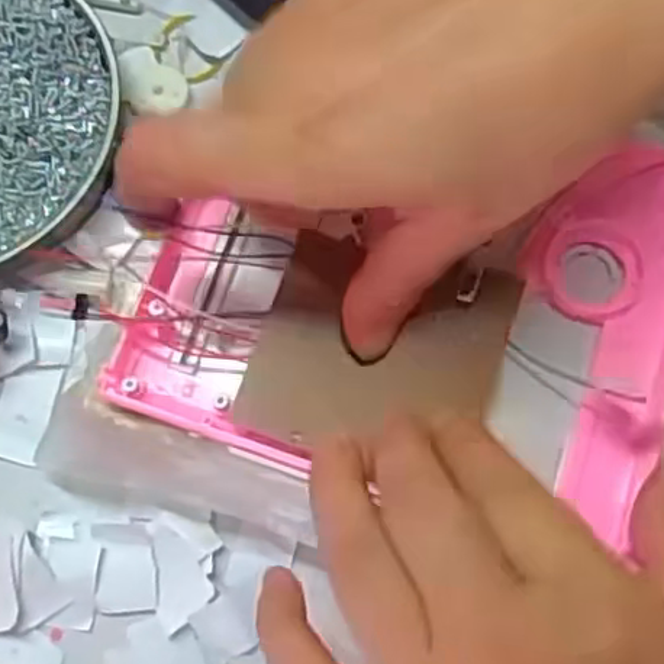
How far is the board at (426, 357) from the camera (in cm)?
27.3
